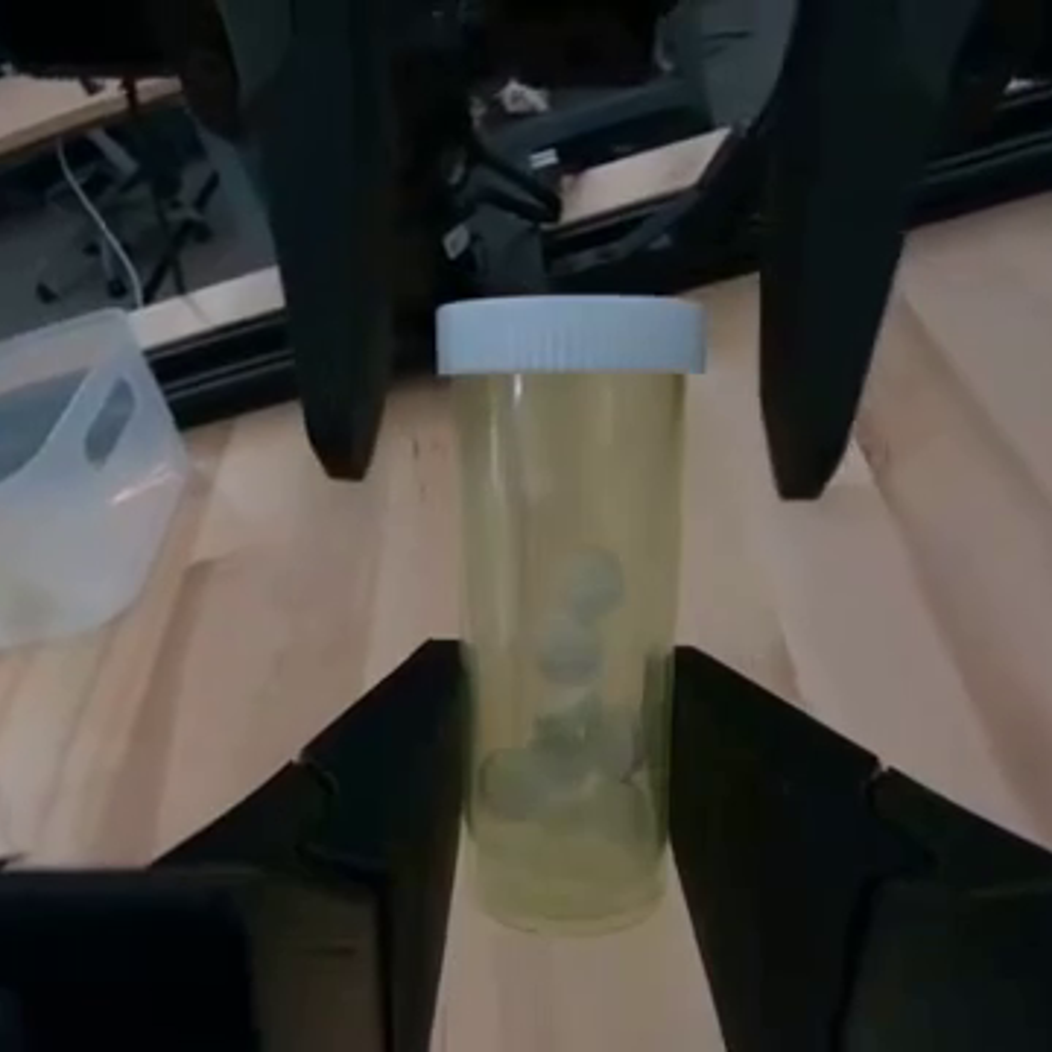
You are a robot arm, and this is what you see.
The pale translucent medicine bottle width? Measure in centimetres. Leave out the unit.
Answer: 2.2
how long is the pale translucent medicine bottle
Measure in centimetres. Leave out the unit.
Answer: 6.1
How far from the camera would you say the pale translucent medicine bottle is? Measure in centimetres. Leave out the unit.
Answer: 9.2
